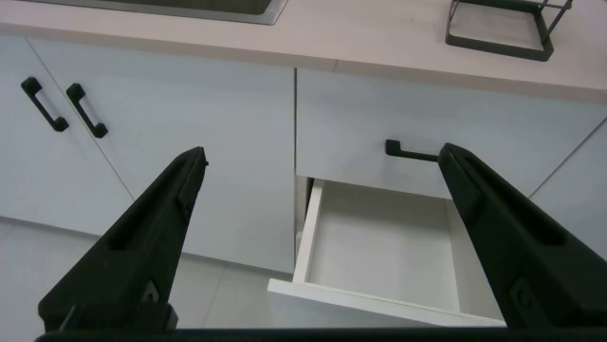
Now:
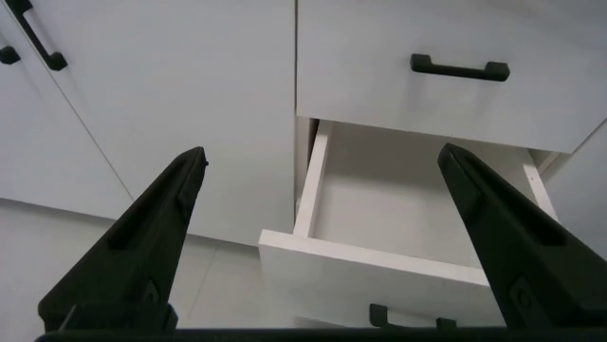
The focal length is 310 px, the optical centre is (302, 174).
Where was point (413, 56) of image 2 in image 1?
[387, 141]
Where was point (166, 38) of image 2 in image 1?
[191, 120]
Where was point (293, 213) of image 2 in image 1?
[293, 246]
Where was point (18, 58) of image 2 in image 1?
[67, 125]
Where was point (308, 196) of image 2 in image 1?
[305, 244]
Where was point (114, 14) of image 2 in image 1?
[150, 103]
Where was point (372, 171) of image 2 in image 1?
[361, 209]
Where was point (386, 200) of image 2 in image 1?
[372, 236]
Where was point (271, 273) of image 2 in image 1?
[276, 308]
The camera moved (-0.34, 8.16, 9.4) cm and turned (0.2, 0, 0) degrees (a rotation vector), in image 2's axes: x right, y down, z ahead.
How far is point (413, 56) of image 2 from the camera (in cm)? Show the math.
Match in image 1: (387, 141)
Lens distortion: small
Corrected for the turn = (387, 141) rotated by (-0.2, 0, 0) degrees = (387, 142)
Parallax in y = 142 - 56 = 86 px
Pixels from centre = 142 - 174 = -32 px
Depth = (focal length · move down - pixels from centre · move ahead) / parallax = (310 · 8.16 - (-32) · 9.4) / 86 = (2529.6 - (-300.8)) / 86 = 2830.4 / 86 = 32.9 cm
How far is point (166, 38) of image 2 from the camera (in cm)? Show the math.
Match in image 1: (191, 120)
Lens distortion: small
Corrected for the turn = (191, 120) rotated by (-0.2, 0, 0) degrees = (191, 121)
Parallax in y = 121 - 38 = 83 px
Pixels from centre = 121 - 174 = -53 px
Depth = (focal length · move down - pixels from centre · move ahead) / parallax = (310 · 8.16 - (-53) · 9.4) / 83 = (2529.6 - (-498.2)) / 83 = 3027.8 / 83 = 36.5 cm
